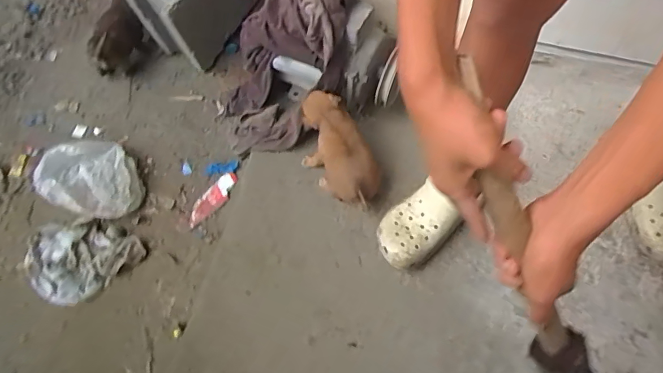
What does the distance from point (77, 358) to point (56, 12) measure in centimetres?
82.6

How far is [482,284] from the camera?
781 mm

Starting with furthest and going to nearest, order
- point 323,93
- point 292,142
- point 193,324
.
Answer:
point 292,142 > point 323,93 > point 193,324

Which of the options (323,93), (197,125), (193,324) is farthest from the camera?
(197,125)

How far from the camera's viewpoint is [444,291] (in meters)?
0.778

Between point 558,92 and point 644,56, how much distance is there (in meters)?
0.174

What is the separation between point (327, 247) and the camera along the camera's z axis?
2.671 feet

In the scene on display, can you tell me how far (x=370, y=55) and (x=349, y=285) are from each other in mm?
425

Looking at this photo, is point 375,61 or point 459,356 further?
point 375,61

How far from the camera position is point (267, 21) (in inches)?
31.13

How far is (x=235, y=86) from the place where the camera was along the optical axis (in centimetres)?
100.8

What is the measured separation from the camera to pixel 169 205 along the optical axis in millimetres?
880

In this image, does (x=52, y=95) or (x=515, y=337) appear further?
(x=52, y=95)

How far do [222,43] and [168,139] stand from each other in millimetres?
275

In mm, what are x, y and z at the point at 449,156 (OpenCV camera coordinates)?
(86, -22, 320)

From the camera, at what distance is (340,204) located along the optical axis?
0.852 meters

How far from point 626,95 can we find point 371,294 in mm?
754

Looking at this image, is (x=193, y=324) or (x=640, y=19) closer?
(x=193, y=324)

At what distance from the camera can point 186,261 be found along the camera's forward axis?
2.696 ft

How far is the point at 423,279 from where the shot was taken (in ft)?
2.573

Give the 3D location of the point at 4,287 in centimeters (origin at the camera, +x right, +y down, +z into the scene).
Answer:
(-58.4, 18.2, 78.8)

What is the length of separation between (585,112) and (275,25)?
69.6cm

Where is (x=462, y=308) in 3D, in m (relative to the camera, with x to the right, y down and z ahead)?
(0.227, 0.212, 0.764)
